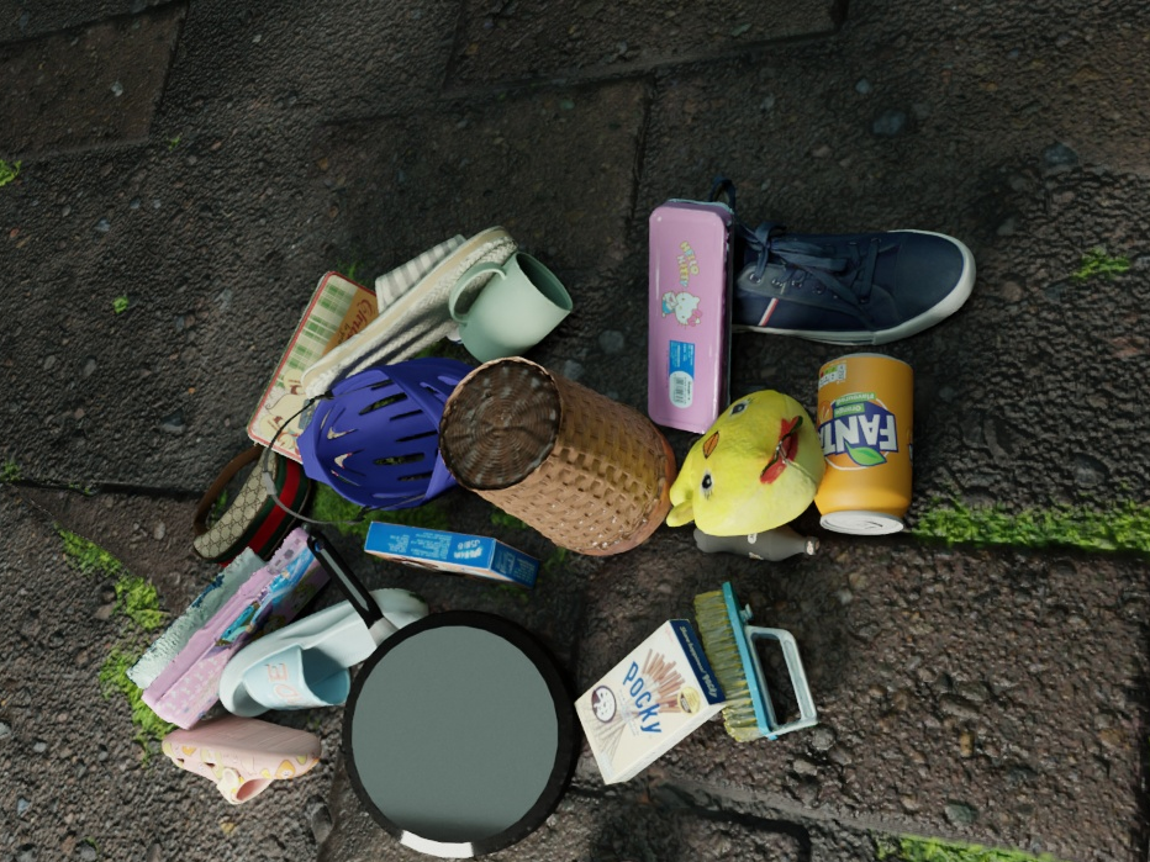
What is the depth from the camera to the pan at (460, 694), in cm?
106.4
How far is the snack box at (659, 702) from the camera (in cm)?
97.9
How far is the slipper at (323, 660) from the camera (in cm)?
114.7
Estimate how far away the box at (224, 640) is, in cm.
118.5
